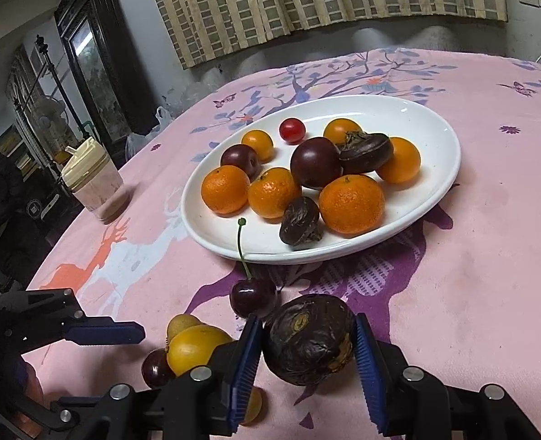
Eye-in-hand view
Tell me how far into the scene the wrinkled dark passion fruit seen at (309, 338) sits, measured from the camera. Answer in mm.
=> 98mm
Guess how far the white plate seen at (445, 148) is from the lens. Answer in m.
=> 0.194m
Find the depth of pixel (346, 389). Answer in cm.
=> 11.9cm
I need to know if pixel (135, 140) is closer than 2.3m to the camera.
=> Yes
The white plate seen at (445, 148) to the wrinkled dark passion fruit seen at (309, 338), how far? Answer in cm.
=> 19.3cm
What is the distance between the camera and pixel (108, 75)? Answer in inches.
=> 51.1in
